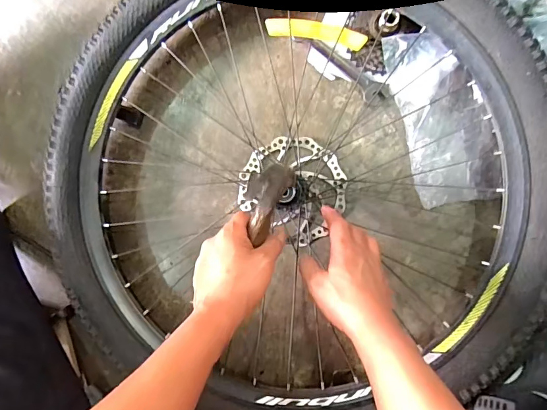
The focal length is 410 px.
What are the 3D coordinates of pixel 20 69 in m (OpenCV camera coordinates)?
(-0.397, -0.213, 0.642)

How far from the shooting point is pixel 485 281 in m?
0.491

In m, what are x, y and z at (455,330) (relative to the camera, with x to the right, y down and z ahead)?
(0.221, 0.153, 0.496)

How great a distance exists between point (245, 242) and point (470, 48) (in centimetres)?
34.3

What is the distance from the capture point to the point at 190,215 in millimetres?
604

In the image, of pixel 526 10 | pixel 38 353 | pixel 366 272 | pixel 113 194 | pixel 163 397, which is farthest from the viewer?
pixel 113 194

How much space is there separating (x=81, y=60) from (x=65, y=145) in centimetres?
11.3

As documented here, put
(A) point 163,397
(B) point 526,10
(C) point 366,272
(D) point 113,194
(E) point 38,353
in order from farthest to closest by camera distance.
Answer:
(D) point 113,194
(B) point 526,10
(E) point 38,353
(C) point 366,272
(A) point 163,397

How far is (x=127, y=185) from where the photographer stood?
627mm

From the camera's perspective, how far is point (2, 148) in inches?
25.51

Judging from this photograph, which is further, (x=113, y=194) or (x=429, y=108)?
(x=113, y=194)

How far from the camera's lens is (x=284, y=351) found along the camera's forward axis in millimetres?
584

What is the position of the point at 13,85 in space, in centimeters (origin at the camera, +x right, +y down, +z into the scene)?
(-40.8, -18.8, 64.1)

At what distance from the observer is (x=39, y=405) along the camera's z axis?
16.66 inches

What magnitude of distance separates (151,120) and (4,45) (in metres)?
0.274

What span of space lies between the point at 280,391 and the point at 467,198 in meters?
0.356

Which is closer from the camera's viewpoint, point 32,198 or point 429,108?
point 429,108

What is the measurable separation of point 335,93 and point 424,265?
26.6cm

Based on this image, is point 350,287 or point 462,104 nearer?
point 350,287

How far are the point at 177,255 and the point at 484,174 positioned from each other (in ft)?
1.459

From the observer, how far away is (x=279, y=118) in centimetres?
58.4

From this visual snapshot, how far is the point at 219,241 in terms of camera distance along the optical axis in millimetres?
420

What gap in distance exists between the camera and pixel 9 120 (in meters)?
0.642
